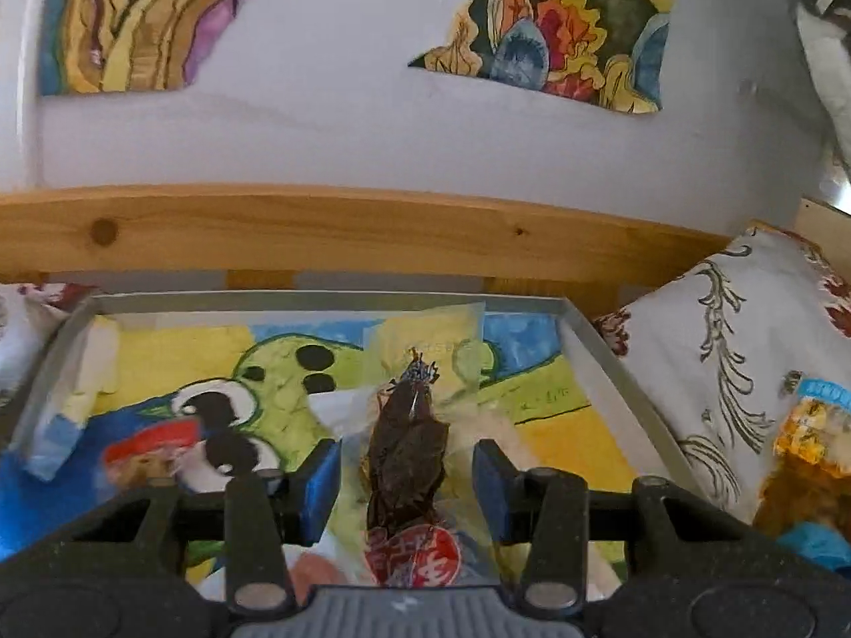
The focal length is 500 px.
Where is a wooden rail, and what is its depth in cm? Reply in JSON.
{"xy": [296, 228], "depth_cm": 30.7}
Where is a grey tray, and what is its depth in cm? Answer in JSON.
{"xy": [623, 396], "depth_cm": 29.6}
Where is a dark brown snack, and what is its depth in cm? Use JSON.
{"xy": [406, 456], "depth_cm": 14.9}
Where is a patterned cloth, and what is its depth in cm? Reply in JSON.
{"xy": [757, 348], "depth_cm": 26.2}
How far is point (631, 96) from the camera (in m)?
0.38
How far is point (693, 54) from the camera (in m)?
0.37
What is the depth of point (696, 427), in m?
0.25
